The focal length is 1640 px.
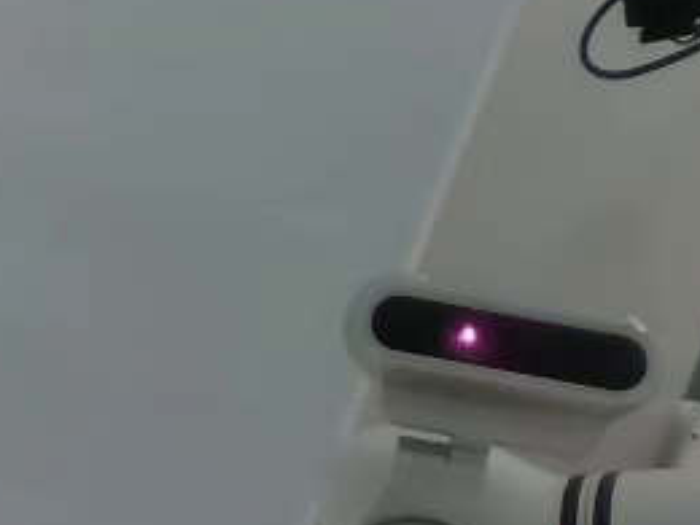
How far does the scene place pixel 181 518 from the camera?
872mm

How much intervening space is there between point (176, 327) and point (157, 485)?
8.6cm

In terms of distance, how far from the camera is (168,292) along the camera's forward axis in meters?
0.87

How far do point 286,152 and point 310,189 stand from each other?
0.02m

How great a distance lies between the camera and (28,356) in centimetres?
87.2

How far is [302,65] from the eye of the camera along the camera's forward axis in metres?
0.88

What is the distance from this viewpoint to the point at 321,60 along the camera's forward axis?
87.7 centimetres

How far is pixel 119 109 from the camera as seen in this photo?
0.88 meters

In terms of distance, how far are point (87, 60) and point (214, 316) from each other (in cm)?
15.3

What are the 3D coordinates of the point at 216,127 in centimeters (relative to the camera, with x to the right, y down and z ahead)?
(-7.1, -7.2, 87.5)

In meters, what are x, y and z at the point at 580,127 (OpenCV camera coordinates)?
(0.257, -0.151, 1.867)

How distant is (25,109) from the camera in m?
0.87

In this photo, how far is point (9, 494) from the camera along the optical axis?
0.87m

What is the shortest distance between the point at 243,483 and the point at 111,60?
238 millimetres

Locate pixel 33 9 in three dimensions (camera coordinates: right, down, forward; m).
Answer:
(-0.169, -0.136, 0.875)

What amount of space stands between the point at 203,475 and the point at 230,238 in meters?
0.13

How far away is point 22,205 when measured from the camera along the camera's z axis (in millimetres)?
873
